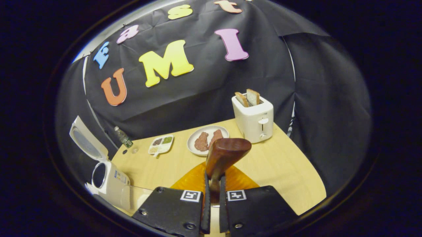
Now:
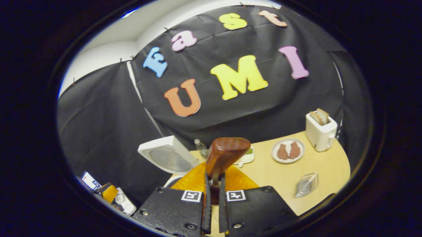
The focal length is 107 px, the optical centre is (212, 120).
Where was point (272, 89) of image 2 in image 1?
[199, 73]
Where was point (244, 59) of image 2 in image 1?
[172, 44]
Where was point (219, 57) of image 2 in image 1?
[150, 45]
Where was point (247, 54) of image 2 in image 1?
[177, 40]
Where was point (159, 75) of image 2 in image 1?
[100, 67]
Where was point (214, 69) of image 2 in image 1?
[142, 57]
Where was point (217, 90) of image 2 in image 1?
[141, 77]
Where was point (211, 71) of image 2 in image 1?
[139, 59]
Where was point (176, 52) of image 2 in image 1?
[118, 45]
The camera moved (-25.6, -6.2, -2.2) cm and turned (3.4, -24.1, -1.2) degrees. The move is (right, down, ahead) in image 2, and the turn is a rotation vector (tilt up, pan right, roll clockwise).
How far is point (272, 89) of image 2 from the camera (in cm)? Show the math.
In image 1: (199, 73)
Lens distortion: too large to triangulate
Depth ≈ 65.2 cm
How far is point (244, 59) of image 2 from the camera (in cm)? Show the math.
In image 1: (172, 44)
Lens distortion: too large to triangulate
Depth ≈ 63.6 cm
